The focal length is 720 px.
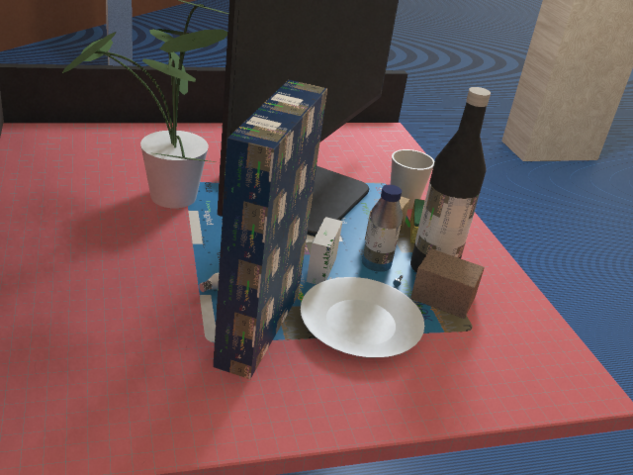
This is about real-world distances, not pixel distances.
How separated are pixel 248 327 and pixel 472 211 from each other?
0.413m

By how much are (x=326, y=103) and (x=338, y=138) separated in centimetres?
31.6

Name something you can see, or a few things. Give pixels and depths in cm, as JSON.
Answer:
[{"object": "box", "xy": [447, 283], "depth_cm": 105.0}, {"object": "plate", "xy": [362, 317], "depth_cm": 103.3}, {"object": "bottle", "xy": [454, 185], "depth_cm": 104.9}]

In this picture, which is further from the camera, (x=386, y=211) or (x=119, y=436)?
(x=386, y=211)

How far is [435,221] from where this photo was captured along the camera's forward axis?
1.090 m

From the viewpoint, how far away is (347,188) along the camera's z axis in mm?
1336

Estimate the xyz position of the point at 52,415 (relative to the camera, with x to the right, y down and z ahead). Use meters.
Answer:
(-0.303, 0.204, 0.817)

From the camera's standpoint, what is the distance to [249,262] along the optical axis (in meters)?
0.812

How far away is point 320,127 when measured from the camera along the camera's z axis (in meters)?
0.910

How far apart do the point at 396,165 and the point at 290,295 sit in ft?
1.264

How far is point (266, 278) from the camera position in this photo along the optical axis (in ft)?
2.773

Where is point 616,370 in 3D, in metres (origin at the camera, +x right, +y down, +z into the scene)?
(0.870, 0.386, 2.120)

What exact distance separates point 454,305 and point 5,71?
0.970 m

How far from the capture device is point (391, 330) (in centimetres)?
101.7

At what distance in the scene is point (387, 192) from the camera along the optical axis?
107.8 cm

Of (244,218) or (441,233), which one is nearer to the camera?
(244,218)

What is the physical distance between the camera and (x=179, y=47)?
1058 mm
